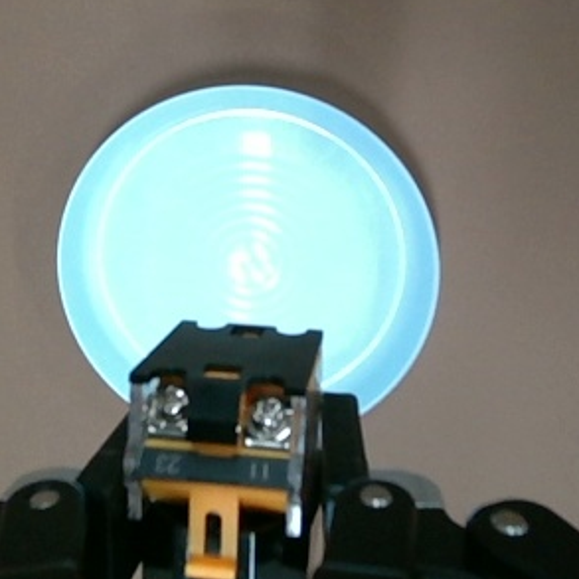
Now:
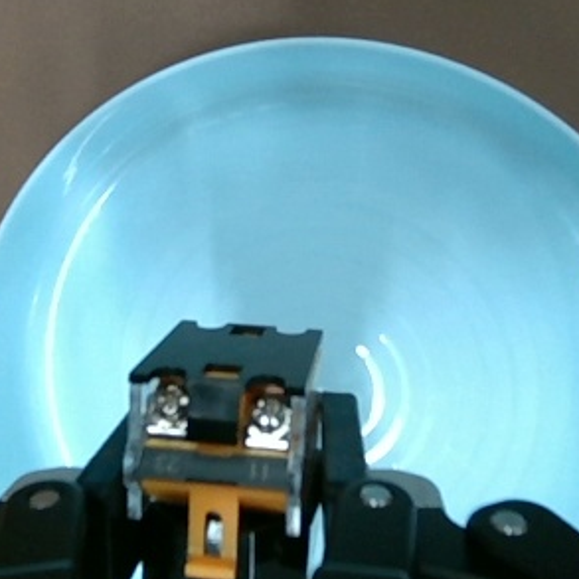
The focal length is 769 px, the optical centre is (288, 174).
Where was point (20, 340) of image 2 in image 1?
[86, 221]
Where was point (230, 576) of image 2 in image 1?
moved
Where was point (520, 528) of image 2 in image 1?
on the gripper
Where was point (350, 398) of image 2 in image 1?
on the gripper
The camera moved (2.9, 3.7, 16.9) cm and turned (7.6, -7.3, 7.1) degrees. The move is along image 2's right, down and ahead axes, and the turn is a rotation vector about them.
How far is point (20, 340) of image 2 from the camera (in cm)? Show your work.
Match in image 1: (86, 221)
Lens distortion: small
With the camera's turn undone = (86, 221) rotated by (-7.6, 7.3, -7.1) degrees = (199, 341)
Disparity in x = 199 - 20 = 179 px
Pixels from centre = 199 - 288 = -89 px
Depth = (focal length · move right - pixels from centre · move ahead) / disparity = (769 · 2.9 - (-89) · 16.9) / 179 = (2230.1 - (-1504.1)) / 179 = 3734.2 / 179 = 20.9 cm
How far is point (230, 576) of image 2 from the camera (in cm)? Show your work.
Match in image 1: it moved, so can't triangulate
Depth by eye ≈ 11.5 cm
